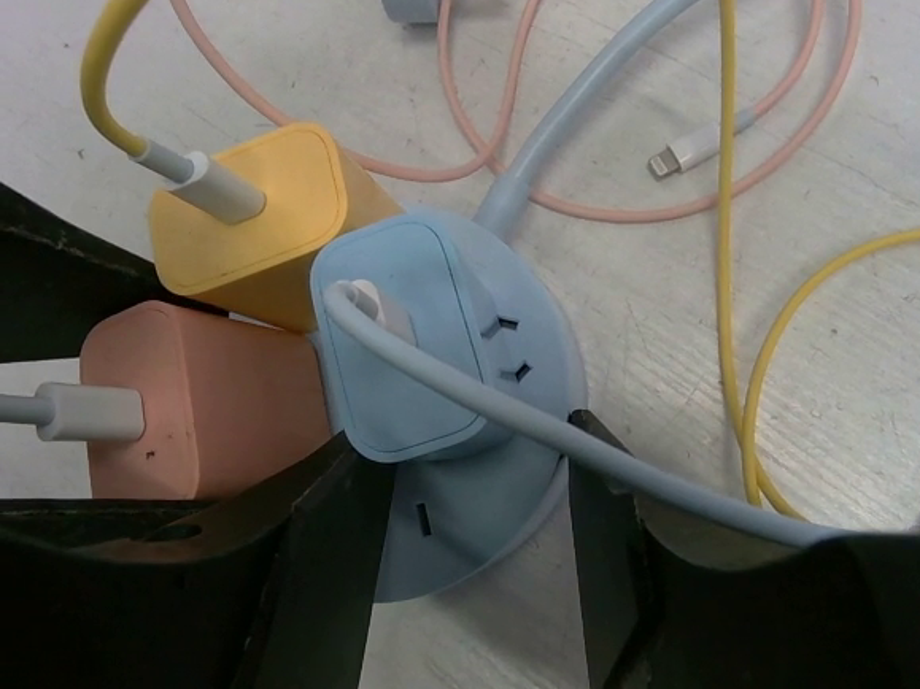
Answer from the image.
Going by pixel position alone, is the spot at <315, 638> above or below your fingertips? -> below
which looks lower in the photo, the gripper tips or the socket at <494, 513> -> the socket at <494, 513>
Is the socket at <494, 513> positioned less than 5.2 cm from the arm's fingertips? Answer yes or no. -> yes
